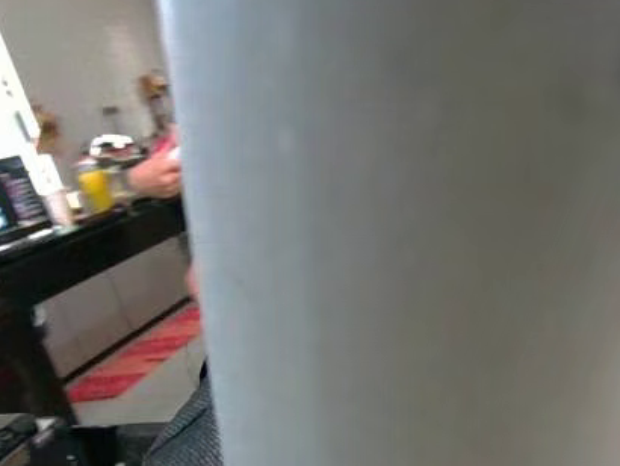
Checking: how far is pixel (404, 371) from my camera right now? Depth: 4.8 centimetres.
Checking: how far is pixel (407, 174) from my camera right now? Depth: 4.3 centimetres.
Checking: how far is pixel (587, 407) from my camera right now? Depth: 4.7 centimetres.
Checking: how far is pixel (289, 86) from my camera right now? Depth: 4.6 centimetres.
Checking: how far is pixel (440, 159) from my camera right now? Depth: 4.3 centimetres.
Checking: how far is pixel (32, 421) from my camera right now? Depth: 20.6 centimetres.
